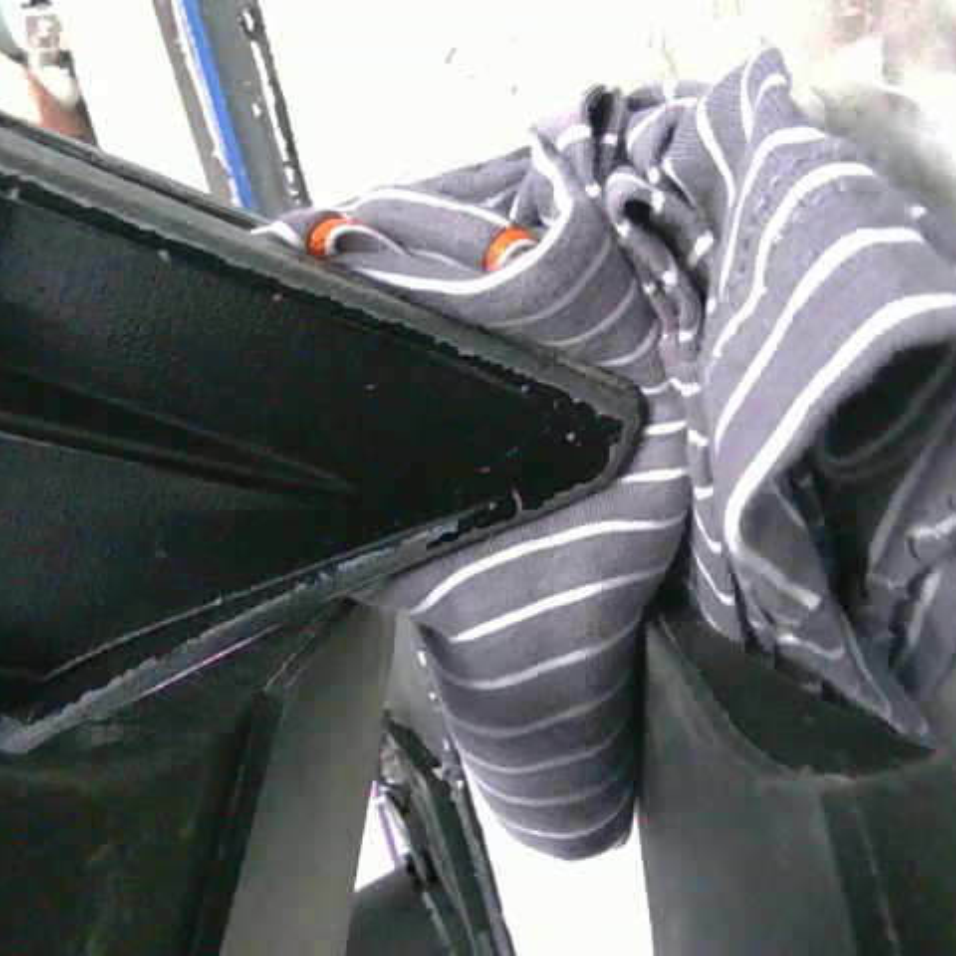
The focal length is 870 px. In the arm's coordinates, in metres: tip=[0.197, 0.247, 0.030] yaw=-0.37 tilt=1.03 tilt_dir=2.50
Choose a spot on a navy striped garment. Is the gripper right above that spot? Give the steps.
Navy striped garment: at (688, 243)
Where the gripper would land: (613, 535)
Error right in the image ≈ 0.026 m
Error up in the image ≈ 0.067 m
Image right, in the arm's axes = (cos(yaw), sin(yaw)) = (cos(-0.37), sin(-0.37)) = (0.932, -0.362)
Image up, in the arm's axes = (-sin(yaw), cos(yaw)) = (0.362, 0.932)
Move = error right · image right + error up · image up = 0.026 · (0.932, -0.362) + 0.067 · (0.362, 0.932) = (0.048, 0.053) m
Goal = tip + move = (0.197, 0.247) + (0.048, 0.053) = (0.245, 0.300) m
Distance to move = √(0.048² + 0.053²) = 0.072 m
Lined up (within 0.02 m)? 0.072 ≥ 0.02, so no
